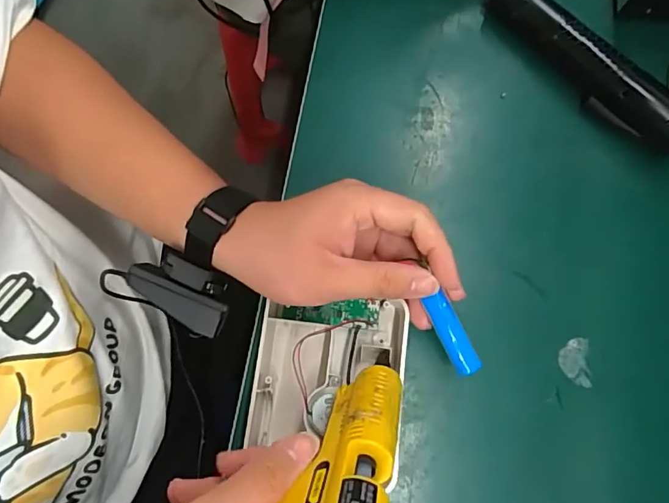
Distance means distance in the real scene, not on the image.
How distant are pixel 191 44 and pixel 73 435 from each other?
123.1 cm

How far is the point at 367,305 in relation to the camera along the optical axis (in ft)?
1.148

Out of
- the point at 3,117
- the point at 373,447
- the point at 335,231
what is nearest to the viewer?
the point at 373,447

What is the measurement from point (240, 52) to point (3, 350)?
84.5 cm

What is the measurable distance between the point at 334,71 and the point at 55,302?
0.933ft

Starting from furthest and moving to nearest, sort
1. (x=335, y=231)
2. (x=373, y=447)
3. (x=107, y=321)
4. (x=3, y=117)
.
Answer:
(x=107, y=321) → (x=3, y=117) → (x=335, y=231) → (x=373, y=447)

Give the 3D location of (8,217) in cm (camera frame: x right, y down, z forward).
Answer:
(-17.7, -1.9, 26.3)

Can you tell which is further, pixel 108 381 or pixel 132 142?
pixel 108 381

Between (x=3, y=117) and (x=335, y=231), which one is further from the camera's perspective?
(x=3, y=117)

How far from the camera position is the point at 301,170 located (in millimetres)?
402

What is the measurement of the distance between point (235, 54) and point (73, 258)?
2.439 ft

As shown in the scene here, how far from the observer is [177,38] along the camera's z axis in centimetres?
132.9

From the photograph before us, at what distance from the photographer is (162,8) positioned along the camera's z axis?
131.1cm

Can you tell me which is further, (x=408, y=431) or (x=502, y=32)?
(x=502, y=32)

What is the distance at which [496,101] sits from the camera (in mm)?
400

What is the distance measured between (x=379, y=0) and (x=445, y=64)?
93mm

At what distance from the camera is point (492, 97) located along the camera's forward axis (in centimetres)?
39.9

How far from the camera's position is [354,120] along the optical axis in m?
0.406

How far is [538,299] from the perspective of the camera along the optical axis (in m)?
0.369

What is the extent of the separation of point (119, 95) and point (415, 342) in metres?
0.287

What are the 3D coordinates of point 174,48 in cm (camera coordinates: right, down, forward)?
(-45.5, -57.7, 134.5)

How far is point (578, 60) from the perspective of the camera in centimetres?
37.5

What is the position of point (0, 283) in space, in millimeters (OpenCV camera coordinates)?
(-185, 17, 271)
